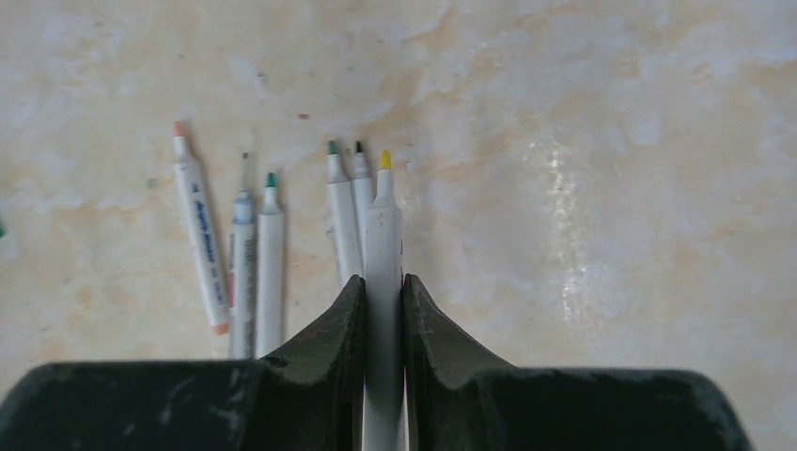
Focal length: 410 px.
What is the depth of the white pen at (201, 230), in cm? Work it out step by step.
Real size ≈ 11.4 cm
Opposite edges: (177, 122), (224, 332)
Size in the image = √((224 − 177)² + (332 − 122)²) = 215 px
Depth = focal length × real size / size in the image = 410 × 11.4 / 215 = 21.7 cm
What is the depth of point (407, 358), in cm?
11.1
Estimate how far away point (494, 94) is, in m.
0.183
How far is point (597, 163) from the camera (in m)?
0.182
